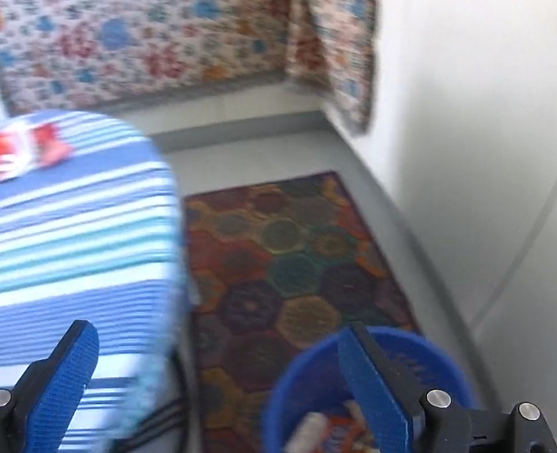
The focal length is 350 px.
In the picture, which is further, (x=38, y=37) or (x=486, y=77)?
(x=38, y=37)

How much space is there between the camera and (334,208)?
0.961m

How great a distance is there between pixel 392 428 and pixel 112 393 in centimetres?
15.5

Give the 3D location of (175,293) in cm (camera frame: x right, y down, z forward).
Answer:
(-7.0, 4.6, 23.1)

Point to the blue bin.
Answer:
(368, 431)

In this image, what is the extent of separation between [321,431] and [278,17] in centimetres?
101.2

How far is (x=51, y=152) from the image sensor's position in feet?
1.037

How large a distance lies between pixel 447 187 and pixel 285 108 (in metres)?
0.695

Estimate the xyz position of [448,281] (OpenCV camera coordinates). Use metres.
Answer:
(0.338, 0.105, 0.630)

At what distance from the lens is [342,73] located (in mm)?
833

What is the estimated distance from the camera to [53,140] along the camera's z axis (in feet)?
1.058

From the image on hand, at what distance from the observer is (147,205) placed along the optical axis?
27.7cm

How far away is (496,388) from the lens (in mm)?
474

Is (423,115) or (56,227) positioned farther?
(423,115)

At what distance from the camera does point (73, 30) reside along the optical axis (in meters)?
0.747

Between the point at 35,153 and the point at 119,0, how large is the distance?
677 mm

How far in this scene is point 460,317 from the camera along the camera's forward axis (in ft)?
1.926

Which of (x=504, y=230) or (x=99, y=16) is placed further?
(x=99, y=16)
